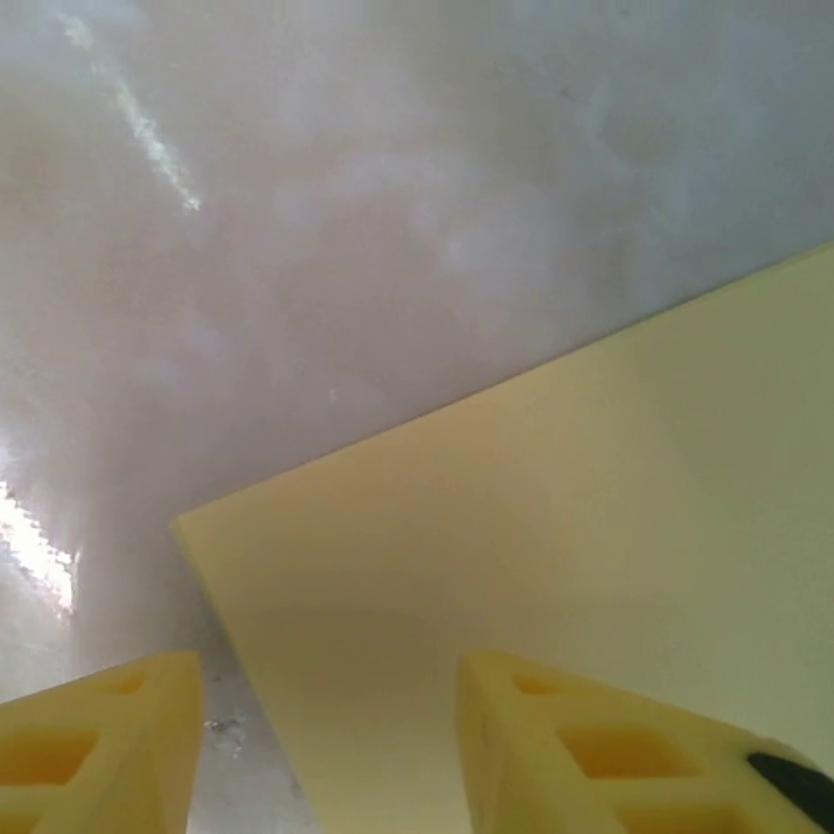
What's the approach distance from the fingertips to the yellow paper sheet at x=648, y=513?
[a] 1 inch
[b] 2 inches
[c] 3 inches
a
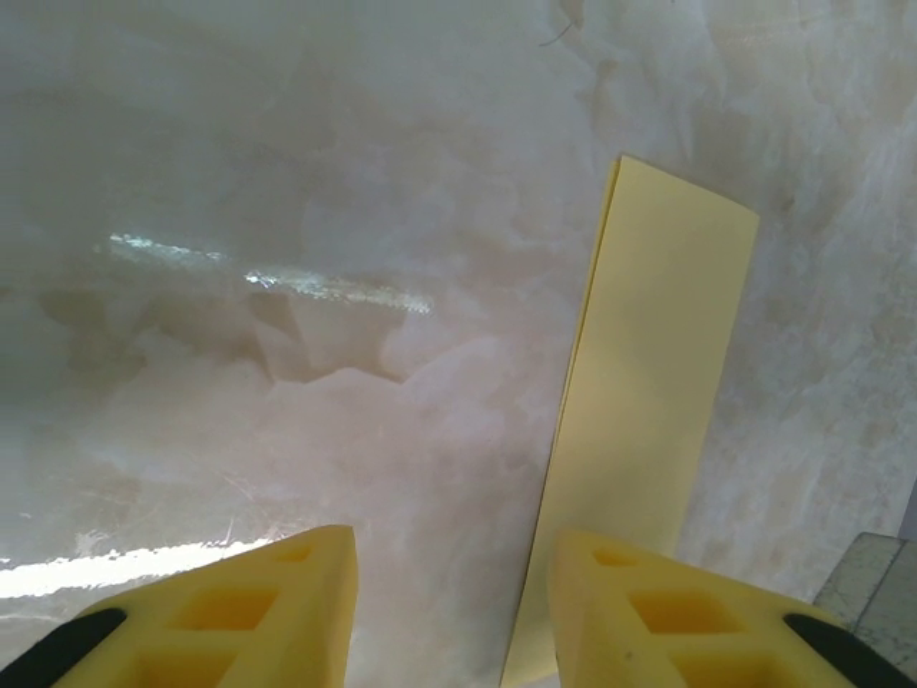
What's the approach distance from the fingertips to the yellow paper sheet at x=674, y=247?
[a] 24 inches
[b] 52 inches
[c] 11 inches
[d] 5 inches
d
